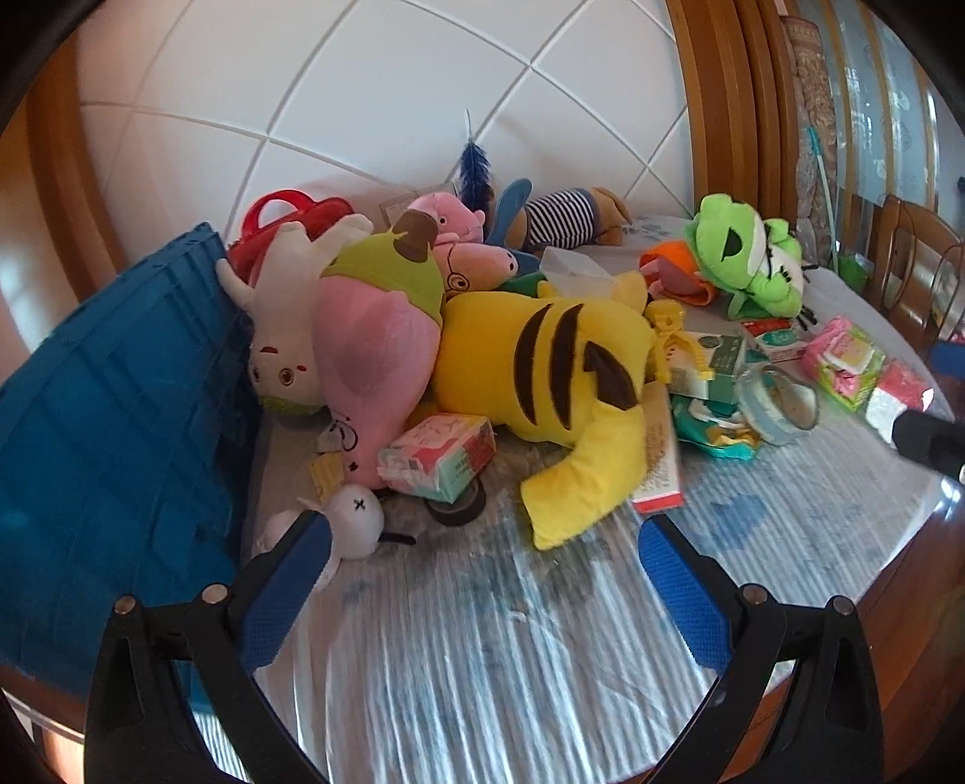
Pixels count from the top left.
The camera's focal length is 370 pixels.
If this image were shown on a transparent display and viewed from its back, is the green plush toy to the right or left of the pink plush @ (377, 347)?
Left.
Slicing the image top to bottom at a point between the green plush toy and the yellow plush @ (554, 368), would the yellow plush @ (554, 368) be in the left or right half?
Left.
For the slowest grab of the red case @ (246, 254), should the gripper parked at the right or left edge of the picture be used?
Right.
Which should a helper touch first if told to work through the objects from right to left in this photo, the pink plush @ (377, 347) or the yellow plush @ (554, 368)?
The yellow plush.
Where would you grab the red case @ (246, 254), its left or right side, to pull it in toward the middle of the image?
Right.
